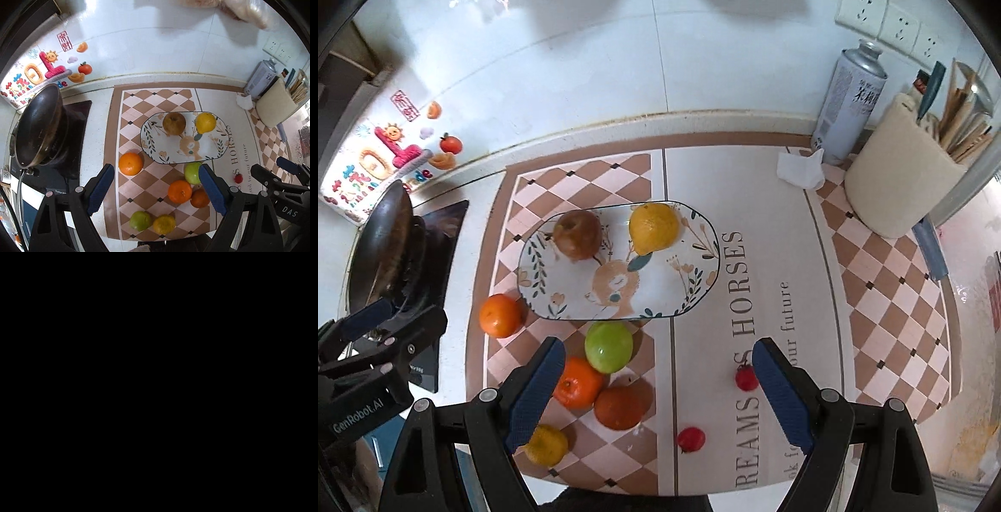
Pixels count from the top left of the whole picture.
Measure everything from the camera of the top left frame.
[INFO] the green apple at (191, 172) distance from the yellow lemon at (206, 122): 14.5 centimeters.
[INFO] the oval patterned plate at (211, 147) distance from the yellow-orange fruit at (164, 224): 26.1 centimeters.
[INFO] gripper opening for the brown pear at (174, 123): 6.5 centimeters.
